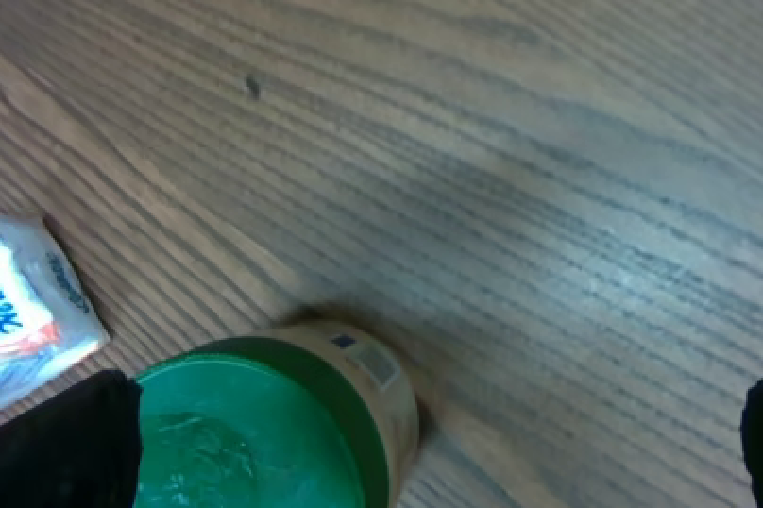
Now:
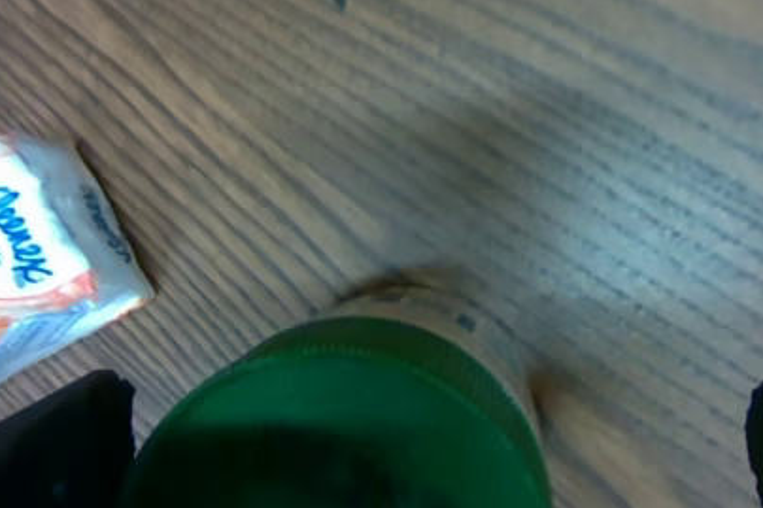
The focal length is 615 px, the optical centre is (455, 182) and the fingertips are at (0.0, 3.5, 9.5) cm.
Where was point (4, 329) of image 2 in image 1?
out of view
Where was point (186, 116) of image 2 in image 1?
[133, 191]
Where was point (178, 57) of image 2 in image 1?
[126, 144]
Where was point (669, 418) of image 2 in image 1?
[535, 417]
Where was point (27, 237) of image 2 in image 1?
[1, 297]
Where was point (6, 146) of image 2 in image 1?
out of view
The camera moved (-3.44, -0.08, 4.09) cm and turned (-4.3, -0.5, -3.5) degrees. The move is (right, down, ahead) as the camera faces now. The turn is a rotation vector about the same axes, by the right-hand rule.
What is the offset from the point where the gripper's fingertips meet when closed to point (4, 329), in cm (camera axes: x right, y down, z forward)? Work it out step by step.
Same point in image 1: out of view, so can't triangulate
Depth ≈ 14.9 cm
Right of the camera ≈ -11.1 cm
Down from the camera ≈ 3.6 cm
Offset = (right, down, depth) − fingertips = (-11.1, 3.6, 14.9) − (0.0, 3.5, 9.5) = (-11.1, 0.1, 5.4) cm
Between the fingers? no
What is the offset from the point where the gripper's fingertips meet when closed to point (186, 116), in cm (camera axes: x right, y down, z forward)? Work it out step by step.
Same point in image 1: (133, 191)
Lens distortion: small
Corrected for the turn = (133, 191) rotated by (4.3, 0.5, 3.5) degrees = (140, 125)
Disparity in x = 140 − 186 = -46 px
Pixels from centre = 140 − 455 = -315 px
Depth = (focal length × move right − pixels from centre × move ahead) / disparity = (615 × (-3.44) − (-315) × 4.09) / (-46) = (-2115.6 − (-1288.35)) / (-46) = -827.25 / (-46) = 18.0 cm
Right of the camera = (x − centre x) × depth / focal length = (186 − 455) × 18.0 / 615 = -7.9 cm
Down from the camera = (y − centre y) × depth / focal length = (116 − 182) × 18.0 / 615 = -1.9 cm
Offset = (right, down, depth) − fingertips = (-7.9, -1.9, 18.0) − (0.0, 3.5, 9.5) = (-7.9, -5.4, 8.5) cm
Between the fingers? no
